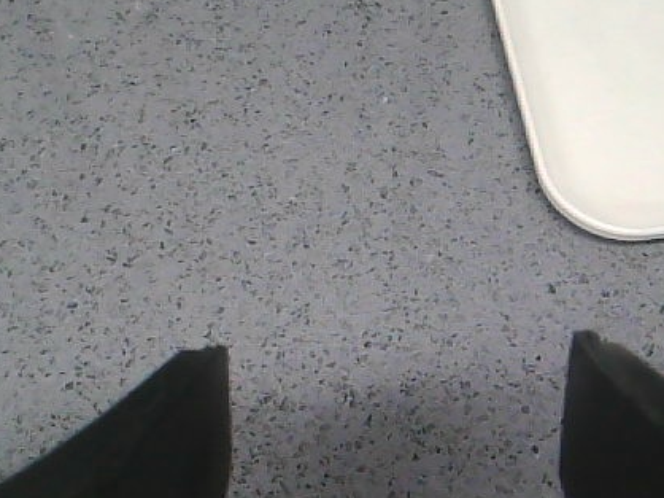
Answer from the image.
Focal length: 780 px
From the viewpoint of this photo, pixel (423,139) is 32.1 centimetres away.
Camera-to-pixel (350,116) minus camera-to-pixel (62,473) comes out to 24.8 centimetres.
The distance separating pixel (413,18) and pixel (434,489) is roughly 20.4 centimetres.
